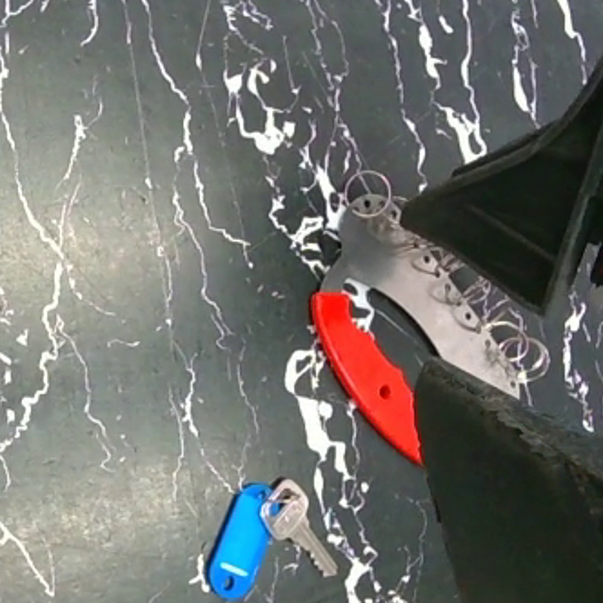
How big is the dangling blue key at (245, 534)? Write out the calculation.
Real size ≈ 4.9 cm
Opposite edges: (221, 597), (265, 485)
Size in pixels = √((265 - 221)² + (597 - 485)²) = 120 px
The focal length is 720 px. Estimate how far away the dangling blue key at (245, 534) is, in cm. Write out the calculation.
Distance from the camera = focal length · real size / size in pixels = 720 · 4.9 / 120 = 29.4 cm
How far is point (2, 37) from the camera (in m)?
0.279
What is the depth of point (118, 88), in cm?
30.0
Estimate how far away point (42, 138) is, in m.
0.283
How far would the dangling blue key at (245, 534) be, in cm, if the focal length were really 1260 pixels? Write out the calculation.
Distance from the camera = focal length · real size / size in pixels = 1260 · 4.9 / 120 = 51.5 cm
